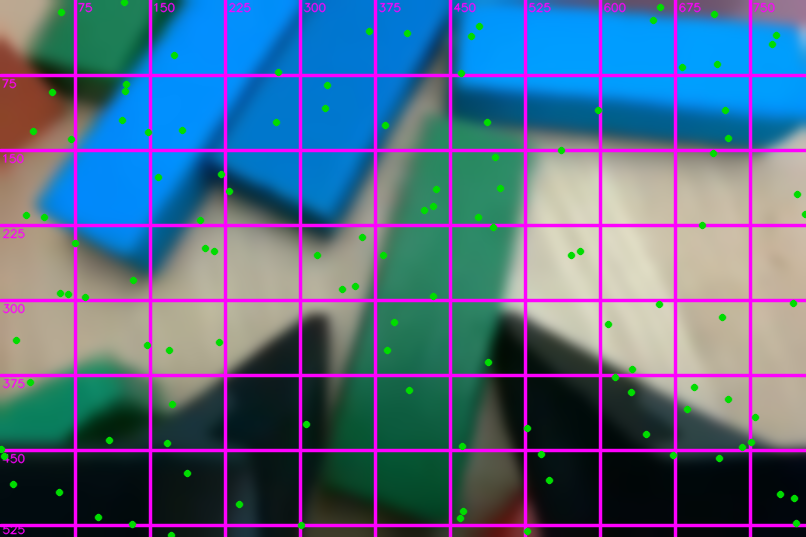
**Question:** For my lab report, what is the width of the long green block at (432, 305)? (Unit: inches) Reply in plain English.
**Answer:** I'd estimate 1.0 inches.

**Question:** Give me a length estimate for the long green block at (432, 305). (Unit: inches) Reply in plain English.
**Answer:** I'd say 3.0 inches.

